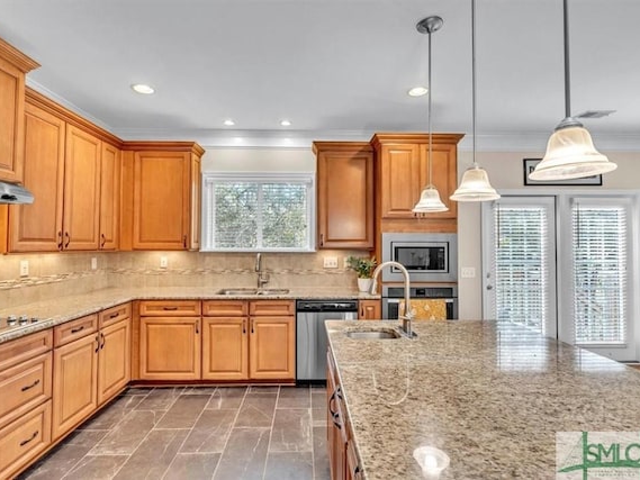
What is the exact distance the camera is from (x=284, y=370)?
355 cm

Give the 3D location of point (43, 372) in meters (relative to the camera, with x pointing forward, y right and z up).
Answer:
(2.21, -1.70, -0.82)

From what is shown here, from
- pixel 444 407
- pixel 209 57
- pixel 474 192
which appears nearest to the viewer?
pixel 444 407

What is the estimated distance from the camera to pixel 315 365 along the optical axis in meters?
3.57

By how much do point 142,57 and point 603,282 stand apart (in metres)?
5.15

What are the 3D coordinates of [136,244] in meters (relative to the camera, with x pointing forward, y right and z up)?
(3.75, -1.91, -0.05)

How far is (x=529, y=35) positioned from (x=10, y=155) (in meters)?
3.27

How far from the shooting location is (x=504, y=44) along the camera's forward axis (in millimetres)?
2373

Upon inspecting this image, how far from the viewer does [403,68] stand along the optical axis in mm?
2636

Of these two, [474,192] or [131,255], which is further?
[131,255]

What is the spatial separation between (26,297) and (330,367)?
101 inches

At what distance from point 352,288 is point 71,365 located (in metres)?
2.69

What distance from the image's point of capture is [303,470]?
225 cm

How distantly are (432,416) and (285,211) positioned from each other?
11.0ft

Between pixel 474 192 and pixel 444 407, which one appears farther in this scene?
pixel 474 192

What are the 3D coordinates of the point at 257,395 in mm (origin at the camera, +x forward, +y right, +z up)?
(3366, -585, -1437)

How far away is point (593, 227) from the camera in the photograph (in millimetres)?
4299

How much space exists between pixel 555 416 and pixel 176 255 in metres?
3.86

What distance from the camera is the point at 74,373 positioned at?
2.53m

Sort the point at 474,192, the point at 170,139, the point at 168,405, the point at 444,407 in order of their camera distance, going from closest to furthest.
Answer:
the point at 444,407
the point at 474,192
the point at 168,405
the point at 170,139

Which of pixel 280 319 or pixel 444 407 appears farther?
pixel 280 319

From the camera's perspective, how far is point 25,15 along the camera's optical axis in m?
2.00

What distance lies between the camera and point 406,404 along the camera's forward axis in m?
1.12
